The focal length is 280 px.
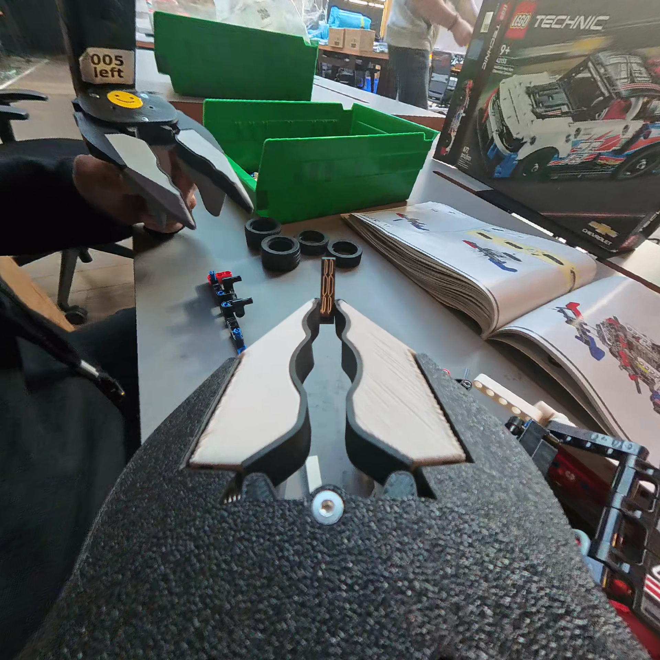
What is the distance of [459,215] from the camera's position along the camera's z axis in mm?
432

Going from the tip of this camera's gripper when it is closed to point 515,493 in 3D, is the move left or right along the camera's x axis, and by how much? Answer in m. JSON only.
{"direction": "right", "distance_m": 0.039}

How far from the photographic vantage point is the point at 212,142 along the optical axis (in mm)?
259

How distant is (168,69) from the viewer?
1.611 feet

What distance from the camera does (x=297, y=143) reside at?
0.308m

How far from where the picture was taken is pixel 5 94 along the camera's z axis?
980 millimetres

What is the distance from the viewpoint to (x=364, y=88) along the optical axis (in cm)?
327.9

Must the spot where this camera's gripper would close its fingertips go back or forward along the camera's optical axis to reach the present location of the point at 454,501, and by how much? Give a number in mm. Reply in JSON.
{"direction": "back", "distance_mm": 96}

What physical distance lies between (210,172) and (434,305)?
0.249 m

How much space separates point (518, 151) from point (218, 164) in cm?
55.9

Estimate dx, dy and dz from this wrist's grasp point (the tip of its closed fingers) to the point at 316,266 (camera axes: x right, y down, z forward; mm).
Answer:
(-15, -60, 168)

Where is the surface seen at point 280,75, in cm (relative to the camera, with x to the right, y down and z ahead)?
(-9.7, -49.9, 54.3)

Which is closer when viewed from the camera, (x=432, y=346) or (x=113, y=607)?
(x=113, y=607)

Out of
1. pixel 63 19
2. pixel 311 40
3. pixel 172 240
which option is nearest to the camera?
pixel 63 19

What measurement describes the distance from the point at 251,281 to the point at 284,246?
0.061m

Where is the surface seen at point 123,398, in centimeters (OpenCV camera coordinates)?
(-17.3, 5.8, 23.1)

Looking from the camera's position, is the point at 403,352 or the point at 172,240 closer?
the point at 403,352

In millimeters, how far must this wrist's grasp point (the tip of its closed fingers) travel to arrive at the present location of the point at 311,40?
673

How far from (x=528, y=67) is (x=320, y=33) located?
11.556 ft

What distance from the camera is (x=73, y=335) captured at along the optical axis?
1.011ft

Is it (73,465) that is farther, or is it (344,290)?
(344,290)

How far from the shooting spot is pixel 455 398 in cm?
8.0

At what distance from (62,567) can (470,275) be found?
0.347m

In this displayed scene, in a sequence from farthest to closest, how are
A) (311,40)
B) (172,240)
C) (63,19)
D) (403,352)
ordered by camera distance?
(311,40) > (172,240) > (63,19) > (403,352)

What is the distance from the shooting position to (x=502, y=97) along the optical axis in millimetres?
523

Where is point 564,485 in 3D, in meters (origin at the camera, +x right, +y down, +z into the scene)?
(0.138, 0.092, 0.163)

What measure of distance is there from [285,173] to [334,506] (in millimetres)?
354
